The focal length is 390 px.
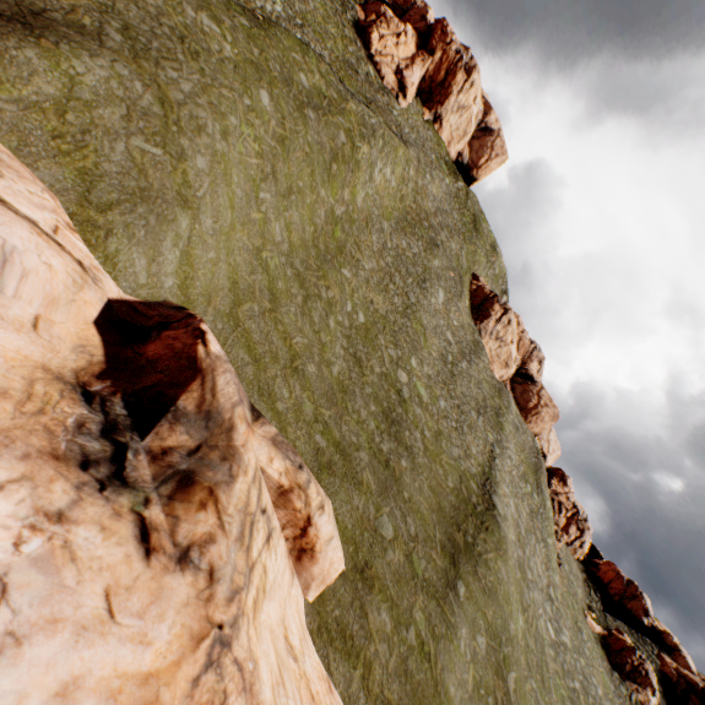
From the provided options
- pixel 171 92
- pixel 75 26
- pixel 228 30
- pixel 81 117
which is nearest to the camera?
pixel 81 117

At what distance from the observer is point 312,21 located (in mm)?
46966

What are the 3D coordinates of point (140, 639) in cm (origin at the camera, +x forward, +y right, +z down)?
(662, -372, 503)

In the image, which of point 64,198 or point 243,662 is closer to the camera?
point 243,662

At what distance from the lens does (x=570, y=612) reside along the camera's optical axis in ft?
131

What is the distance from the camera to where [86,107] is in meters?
12.3

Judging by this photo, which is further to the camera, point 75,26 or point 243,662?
point 75,26

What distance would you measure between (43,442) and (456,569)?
2207 centimetres

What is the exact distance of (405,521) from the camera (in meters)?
21.2

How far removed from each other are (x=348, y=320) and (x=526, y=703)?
25.1 meters

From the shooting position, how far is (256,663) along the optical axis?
8.25 metres

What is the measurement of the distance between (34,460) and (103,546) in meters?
2.01

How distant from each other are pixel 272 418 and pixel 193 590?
30.4ft

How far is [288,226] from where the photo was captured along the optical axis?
77.3ft

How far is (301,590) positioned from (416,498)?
11377 millimetres

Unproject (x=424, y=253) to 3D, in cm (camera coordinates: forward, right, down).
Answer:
(4587, 829, -1139)

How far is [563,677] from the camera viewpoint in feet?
97.8

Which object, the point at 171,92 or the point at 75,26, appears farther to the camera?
the point at 171,92

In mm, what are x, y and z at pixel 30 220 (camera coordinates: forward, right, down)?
(9028, -7495, -3062)

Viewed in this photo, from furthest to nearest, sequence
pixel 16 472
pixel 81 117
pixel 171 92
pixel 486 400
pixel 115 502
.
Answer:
pixel 486 400
pixel 171 92
pixel 81 117
pixel 115 502
pixel 16 472

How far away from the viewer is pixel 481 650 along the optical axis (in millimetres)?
20595

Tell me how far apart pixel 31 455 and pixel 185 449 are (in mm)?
3388

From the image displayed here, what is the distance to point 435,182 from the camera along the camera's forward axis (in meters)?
60.0
